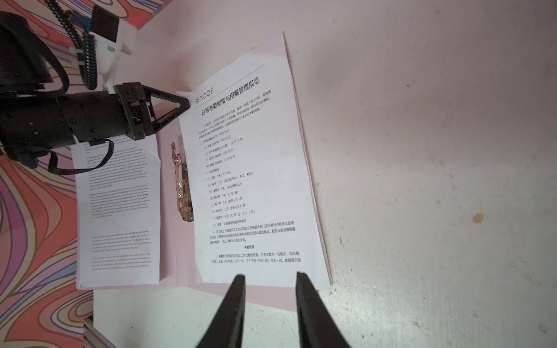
How much farther away does the spot at pixel (234, 149) sit than the spot at pixel (314, 114)?
6.3 centimeters

Please report the distance between the lens and the folder seen at (168, 256).
37.4 centimeters

What's the z-distance of the spot at pixel (356, 250) from the camera?
20.2 centimeters

Give me the depth of the spot at pixel (239, 290).
8.1 centimeters

For the log: distance between the folder seen at (168, 256) and the spot at pixel (261, 36)?
38.8 centimeters

Estimate the distance between the camera and the spot at pixel (261, 36).
27.1 centimeters

Report the depth value at the spot at pixel (450, 95).
16.6 centimeters

Tell me how far it is between the spot at pixel (234, 149) and the spot at pixel (314, 114).
12.6 centimeters

